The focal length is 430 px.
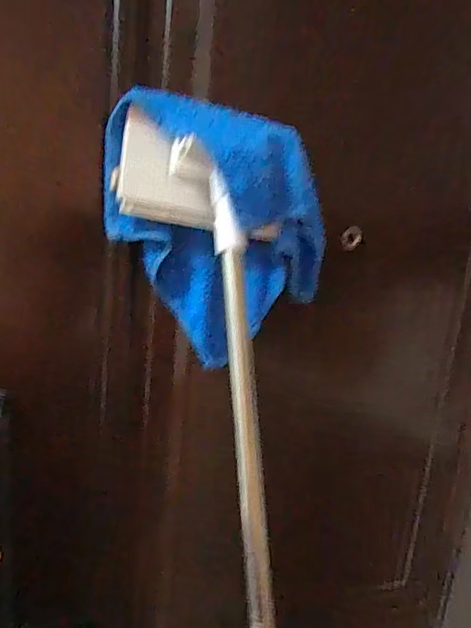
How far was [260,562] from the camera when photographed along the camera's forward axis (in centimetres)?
32.3

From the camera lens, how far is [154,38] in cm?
38.7

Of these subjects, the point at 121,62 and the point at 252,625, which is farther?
the point at 121,62

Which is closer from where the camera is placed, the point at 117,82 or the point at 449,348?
the point at 117,82

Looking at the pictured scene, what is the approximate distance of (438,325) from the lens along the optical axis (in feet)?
2.251

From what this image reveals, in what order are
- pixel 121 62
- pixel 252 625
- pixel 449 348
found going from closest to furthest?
pixel 252 625 < pixel 121 62 < pixel 449 348

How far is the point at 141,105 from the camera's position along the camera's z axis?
0.368 meters

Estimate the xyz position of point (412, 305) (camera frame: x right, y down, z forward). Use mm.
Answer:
(281, -12, 716)

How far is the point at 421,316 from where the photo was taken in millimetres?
707

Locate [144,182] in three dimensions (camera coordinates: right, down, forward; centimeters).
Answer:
(-8.0, -11.3, 37.4)

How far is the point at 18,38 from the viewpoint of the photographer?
0.424 metres

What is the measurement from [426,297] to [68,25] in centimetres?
59.4

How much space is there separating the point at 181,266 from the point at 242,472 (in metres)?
0.195

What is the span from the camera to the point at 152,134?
0.370 meters

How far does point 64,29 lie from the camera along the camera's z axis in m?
0.453

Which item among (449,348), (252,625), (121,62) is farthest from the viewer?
(449,348)

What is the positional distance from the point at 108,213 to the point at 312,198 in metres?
0.190

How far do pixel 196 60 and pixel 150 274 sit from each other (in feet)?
0.650

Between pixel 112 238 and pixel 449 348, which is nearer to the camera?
pixel 112 238

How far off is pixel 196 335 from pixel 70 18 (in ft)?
1.162

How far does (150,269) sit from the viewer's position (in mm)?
401

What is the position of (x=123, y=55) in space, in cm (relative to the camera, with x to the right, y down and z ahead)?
(-9.7, -22.1, 37.6)

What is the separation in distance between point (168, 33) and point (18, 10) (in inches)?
6.00
